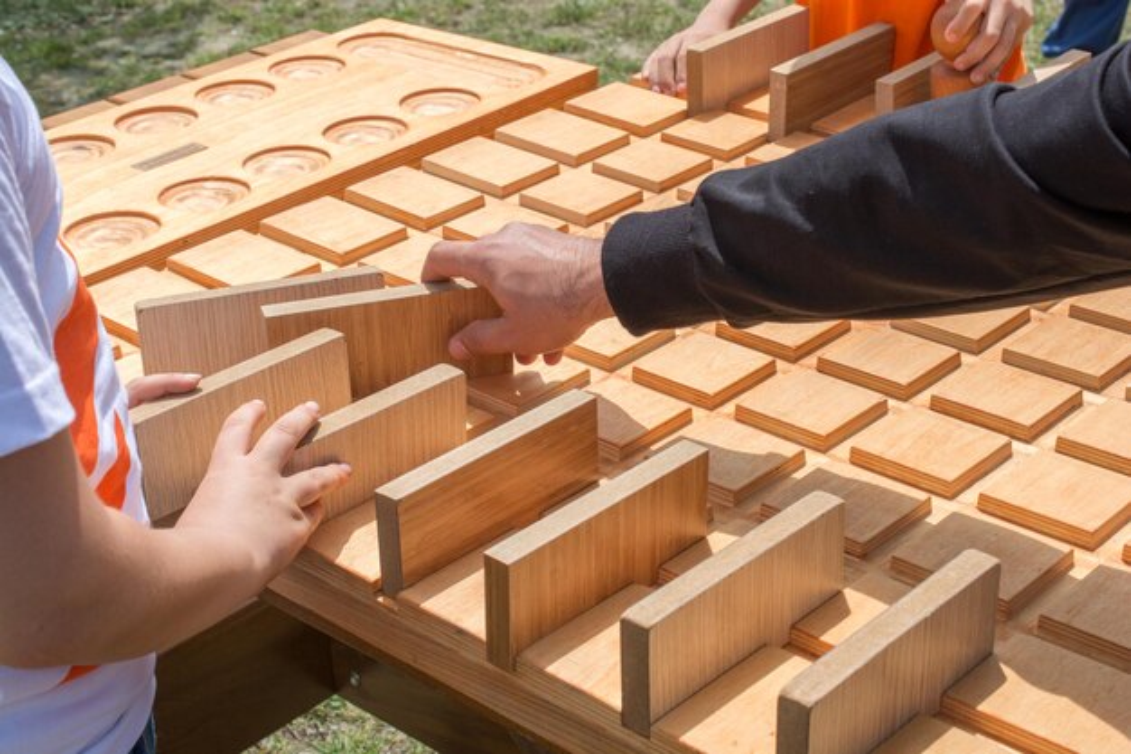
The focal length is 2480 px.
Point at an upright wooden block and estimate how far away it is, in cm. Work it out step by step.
Position in the image: (391, 329)
Edges: (264, 326), (510, 357)
Apparent size = sqrt((510 - 264)**2 + (357 - 326)**2) = 248 px
Physical size ~ 15.4 cm
Depth = focal length * physical size / apparent size = 2480 * 15.4 / 248 = 154.0 cm
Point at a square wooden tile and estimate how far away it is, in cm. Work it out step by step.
Position in the image: (990, 541)
Edges: (902, 545), (1068, 570)
Apparent size = sqrt((1068 - 902)**2 + (570 - 545)**2) = 168 px
Physical size ~ 9.3 cm
Depth = focal length * physical size / apparent size = 2480 * 9.3 / 168 = 137.3 cm
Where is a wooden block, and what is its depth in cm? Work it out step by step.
Position in the image: (228, 320)
Edges: (143, 348), (376, 272)
Apparent size = sqrt((376 - 143)**2 + (348 - 272)**2) = 245 px
Physical size ~ 15.0 cm
Depth = focal length * physical size / apparent size = 2480 * 15.0 / 245 = 151.8 cm
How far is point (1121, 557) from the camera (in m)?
1.381
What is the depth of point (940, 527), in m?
1.411
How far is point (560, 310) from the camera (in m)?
1.524
